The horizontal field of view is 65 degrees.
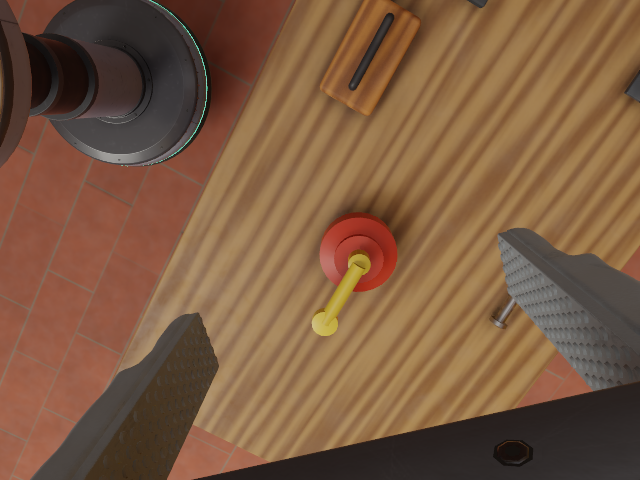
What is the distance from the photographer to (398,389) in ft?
2.66

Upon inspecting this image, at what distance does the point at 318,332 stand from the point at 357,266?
110 millimetres

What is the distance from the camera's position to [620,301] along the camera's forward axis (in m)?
0.11

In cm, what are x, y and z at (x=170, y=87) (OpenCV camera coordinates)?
(-36.8, -37.6, 123.4)

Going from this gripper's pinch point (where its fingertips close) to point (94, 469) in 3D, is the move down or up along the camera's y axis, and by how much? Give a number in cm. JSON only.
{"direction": "down", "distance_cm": 2.6}

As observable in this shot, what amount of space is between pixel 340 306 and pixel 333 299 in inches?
0.53

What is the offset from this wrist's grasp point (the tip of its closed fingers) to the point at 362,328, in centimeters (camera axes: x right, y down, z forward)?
(5.5, 11.6, 60.2)

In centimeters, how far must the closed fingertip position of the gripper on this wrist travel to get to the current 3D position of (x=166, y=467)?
8.1

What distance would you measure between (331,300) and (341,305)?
0.01m

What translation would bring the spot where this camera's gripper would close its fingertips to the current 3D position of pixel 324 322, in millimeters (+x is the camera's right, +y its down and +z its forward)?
(-5, 89, 496)

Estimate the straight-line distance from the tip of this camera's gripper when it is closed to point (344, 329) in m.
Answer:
0.62

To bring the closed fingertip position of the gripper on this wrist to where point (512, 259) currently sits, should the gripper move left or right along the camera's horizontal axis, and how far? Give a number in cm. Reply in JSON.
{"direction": "right", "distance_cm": 5.1}

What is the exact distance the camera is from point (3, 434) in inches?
73.01

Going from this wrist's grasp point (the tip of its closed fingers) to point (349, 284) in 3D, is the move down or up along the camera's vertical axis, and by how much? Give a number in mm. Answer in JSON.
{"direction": "down", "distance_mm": 36}

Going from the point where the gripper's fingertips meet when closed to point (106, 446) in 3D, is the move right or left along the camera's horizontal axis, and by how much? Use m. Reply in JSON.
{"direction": "left", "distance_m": 0.060}

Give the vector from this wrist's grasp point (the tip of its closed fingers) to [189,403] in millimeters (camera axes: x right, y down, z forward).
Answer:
(-53, 29, -24)

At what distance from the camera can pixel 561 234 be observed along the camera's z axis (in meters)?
0.73

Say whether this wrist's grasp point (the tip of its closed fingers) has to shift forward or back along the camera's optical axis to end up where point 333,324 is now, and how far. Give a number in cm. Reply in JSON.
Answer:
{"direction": "forward", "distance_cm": 49.8}

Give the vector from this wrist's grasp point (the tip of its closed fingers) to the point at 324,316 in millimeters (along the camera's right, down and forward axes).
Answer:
(-5, 81, 496)

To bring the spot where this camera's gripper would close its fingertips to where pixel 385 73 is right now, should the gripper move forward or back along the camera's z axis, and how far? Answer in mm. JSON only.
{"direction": "forward", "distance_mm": 473}
